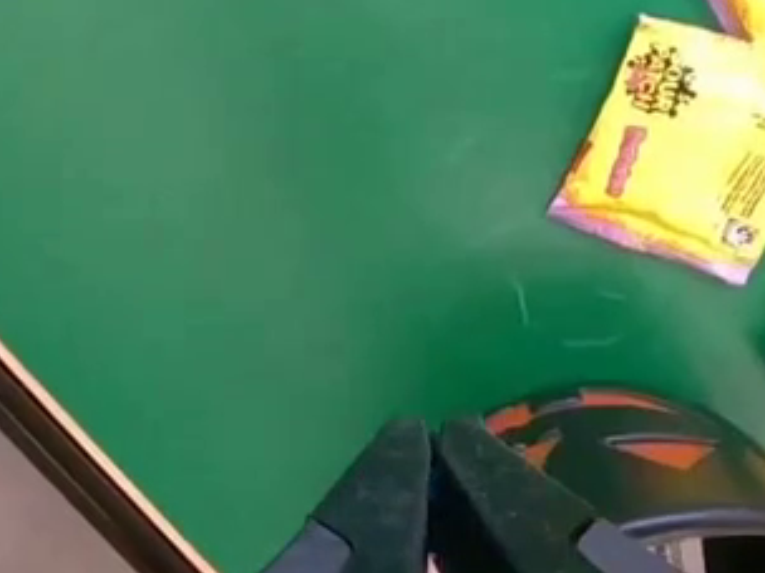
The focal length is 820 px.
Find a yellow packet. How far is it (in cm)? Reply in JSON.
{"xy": [723, 119], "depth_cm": 27.6}
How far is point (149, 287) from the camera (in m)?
0.307
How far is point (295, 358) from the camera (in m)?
0.313
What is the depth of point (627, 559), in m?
0.066
